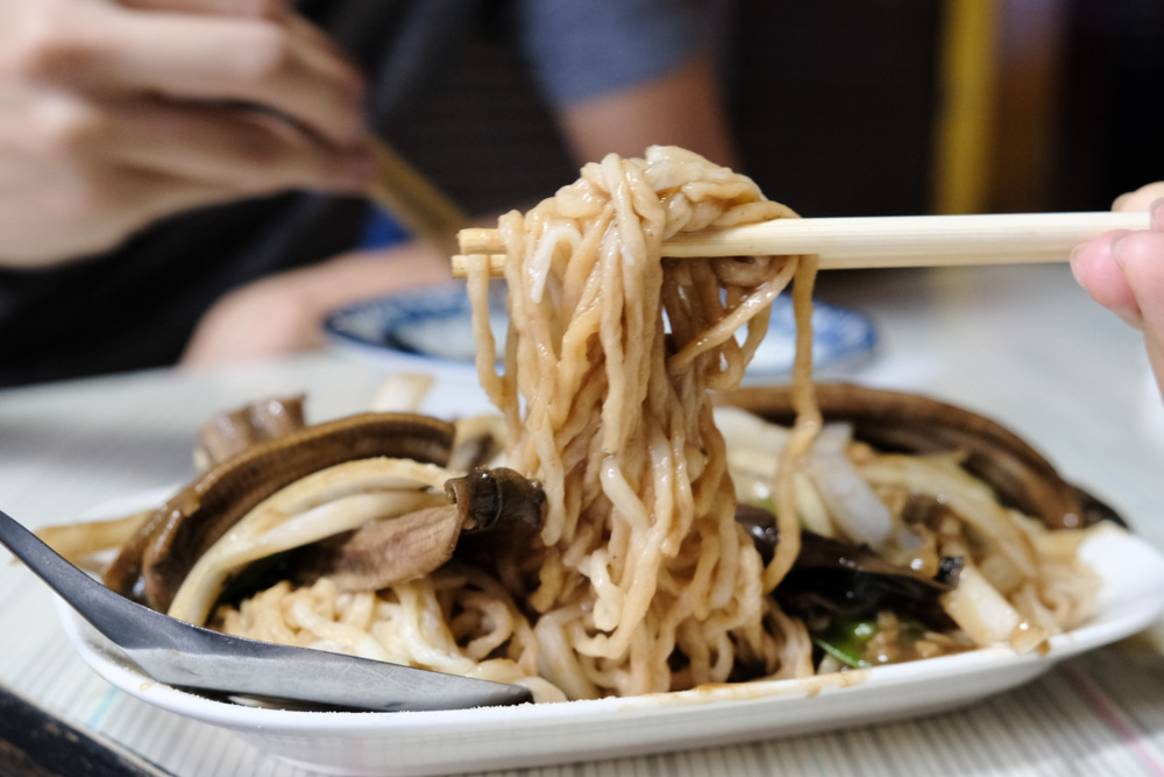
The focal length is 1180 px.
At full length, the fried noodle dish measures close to twenty-one centimetres.
